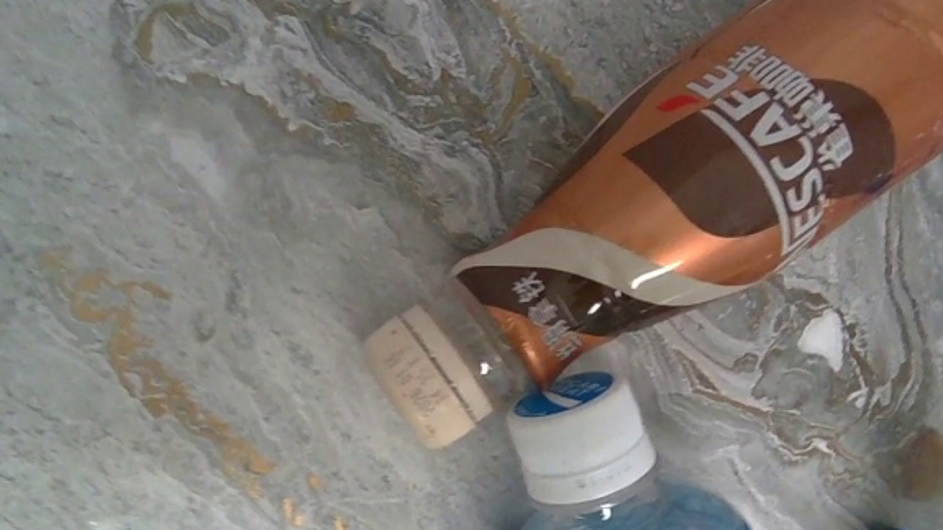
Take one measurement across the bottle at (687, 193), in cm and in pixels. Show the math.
Physical size ≈ 5.1 cm
Opposite edges: (621, 102), (752, 283)
Size in pixels = √((752 − 621)² + (283 − 102)²) = 223 px
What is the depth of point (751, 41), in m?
0.138
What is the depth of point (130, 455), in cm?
15.2
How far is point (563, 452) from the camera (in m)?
0.140
